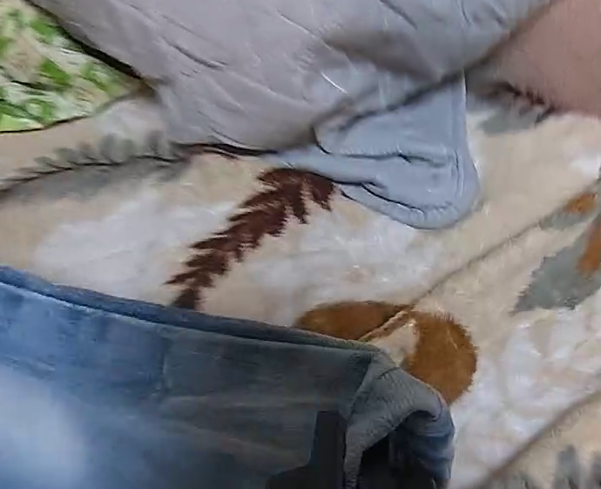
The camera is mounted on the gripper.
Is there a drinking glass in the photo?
No
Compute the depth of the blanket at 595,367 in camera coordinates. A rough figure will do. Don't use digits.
two hundred thirty-nine millimetres
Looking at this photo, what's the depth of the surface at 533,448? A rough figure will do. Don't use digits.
two hundred nineteen millimetres
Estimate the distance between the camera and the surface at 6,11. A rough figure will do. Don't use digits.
four hundred twenty millimetres
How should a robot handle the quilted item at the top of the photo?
Grasp a loose edge or corner gently and lift slowly so the soft fabric doesn't snag.
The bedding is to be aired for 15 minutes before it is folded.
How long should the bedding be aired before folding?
It should be aired for 15 minutes.
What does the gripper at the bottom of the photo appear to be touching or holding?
Blue fabric
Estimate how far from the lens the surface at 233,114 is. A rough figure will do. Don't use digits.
three hundred eleven millimetres
